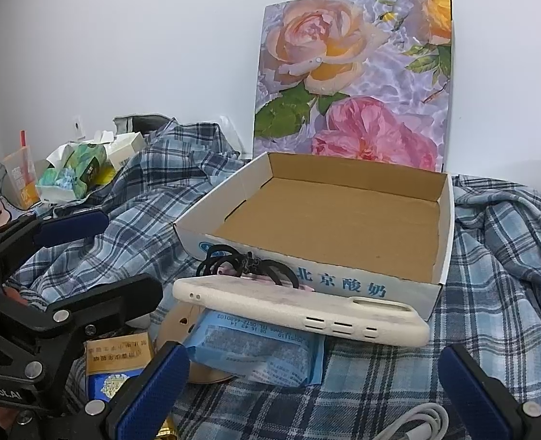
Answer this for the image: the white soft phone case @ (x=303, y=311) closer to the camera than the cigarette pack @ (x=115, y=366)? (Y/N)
Y
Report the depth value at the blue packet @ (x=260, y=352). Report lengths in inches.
Estimated at 5.9 inches.
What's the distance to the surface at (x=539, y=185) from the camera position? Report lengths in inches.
The depth is 13.4 inches.
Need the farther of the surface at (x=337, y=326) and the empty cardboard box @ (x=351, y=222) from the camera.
The more distant is the empty cardboard box @ (x=351, y=222).
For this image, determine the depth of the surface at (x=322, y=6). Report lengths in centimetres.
Its depth is about 37.0 centimetres.
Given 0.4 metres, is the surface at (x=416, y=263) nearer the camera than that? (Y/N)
Y
